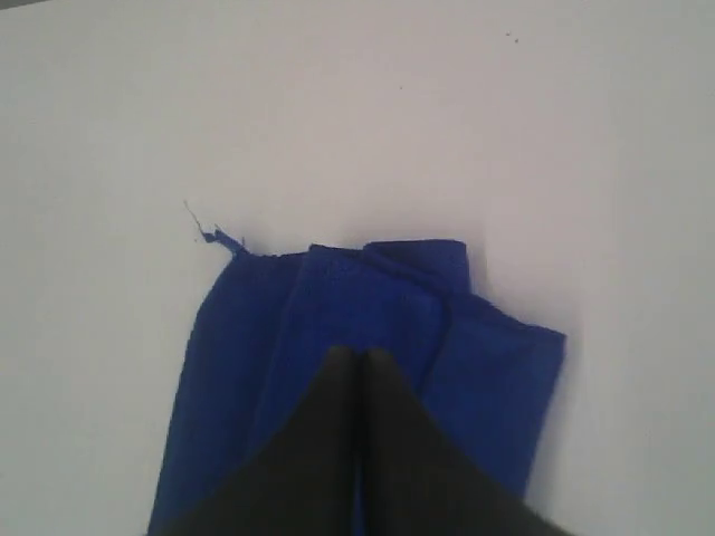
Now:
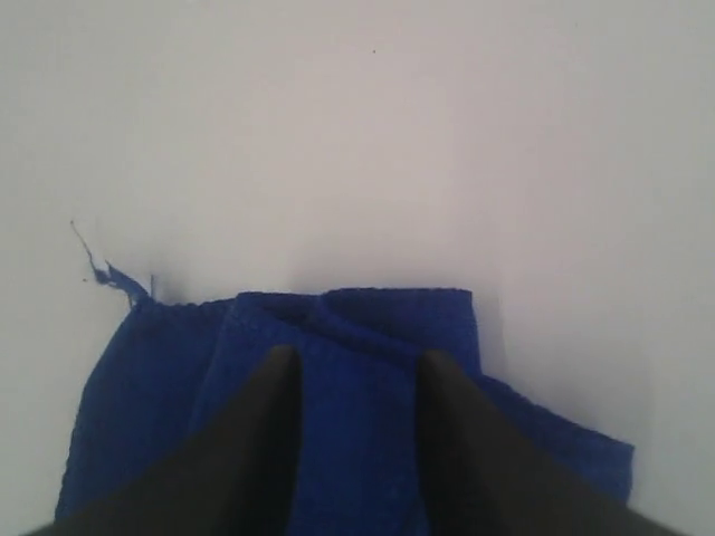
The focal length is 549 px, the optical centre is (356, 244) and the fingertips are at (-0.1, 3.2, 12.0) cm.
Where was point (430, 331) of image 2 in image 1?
[437, 263]
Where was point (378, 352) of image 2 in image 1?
[403, 274]
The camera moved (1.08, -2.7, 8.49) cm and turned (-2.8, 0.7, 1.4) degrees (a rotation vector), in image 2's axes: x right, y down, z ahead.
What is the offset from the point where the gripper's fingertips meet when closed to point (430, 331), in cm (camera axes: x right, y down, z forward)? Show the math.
Same point in image 1: (437, 263)
Lens distortion: small
Without the rotation = (437, 263) rotated by (2.8, -0.7, -1.4) degrees = (430, 234)
Shift in y = 234 − 331 = -97 px
Pixels from centre = 234 − 244 = -10 px
Depth = (focal length × move down − pixels from centre × move ahead) / shift = (549 × (-2.7) − (-10) × 8.49) / (-97) = (-1482.3 − (-84.9)) / (-97) = -1397.4 / (-97) = 14.4 cm
Right of the camera = (x − centre x) × depth / focal length = (430 − 356) × 14.4 / 549 = 1.9 cm
Down from the camera = (y − centre y) × depth / focal length = (331 − 244) × 14.4 / 549 = 2.3 cm
From the fingertips = (right, down, depth) − fingertips = (1.9, 2.3, 14.4) − (-0.1, 3.2, 12.0) = (2.0, -0.9, 2.4) cm
Between the fingers? no
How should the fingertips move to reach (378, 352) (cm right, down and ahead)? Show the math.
Same point in image 1: (403, 274)
Lens distortion: small
Without the rotation = (403, 274) rotated by (2.8, -0.7, -1.4) degrees = (397, 246)
Shift in y = 246 − 352 = -106 px
Pixels from centre = 246 − 244 = 2 px
Depth = (focal length × move down − pixels from centre × move ahead) / shift = (549 × (-2.7) − 2 × 8.49) / (-106) = (-1482.3 − 16.98) / (-106) = -1499.28 / (-106) = 14.1 cm
Right of the camera = (x − centre x) × depth / focal length = (378 − 356) × 14.1 / 549 = 0.6 cm
Down from the camera = (y − centre y) × depth / focal length = (352 − 244) × 14.1 / 549 = 2.8 cm
From the fingertips = (right, down, depth) − fingertips = (0.6, 2.8, 14.1) − (-0.1, 3.2, 12.0) = (0.7, -0.4, 2.1) cm
Between the fingers? no
